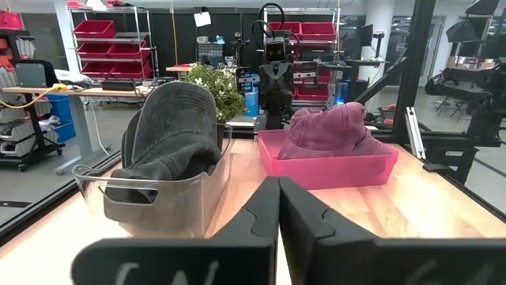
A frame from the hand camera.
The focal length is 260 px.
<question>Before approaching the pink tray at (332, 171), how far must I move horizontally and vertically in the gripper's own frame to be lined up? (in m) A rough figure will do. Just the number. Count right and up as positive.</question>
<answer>(0.14, -0.17)</answer>
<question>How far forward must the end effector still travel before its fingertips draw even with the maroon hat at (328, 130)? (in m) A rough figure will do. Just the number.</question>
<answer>0.37</answer>
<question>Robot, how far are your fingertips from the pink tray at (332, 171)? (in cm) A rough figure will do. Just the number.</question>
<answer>42</answer>
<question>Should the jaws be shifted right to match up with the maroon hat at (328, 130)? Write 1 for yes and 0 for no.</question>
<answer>1</answer>
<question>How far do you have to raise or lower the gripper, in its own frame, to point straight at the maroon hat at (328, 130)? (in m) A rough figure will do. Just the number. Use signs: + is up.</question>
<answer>-0.09</answer>
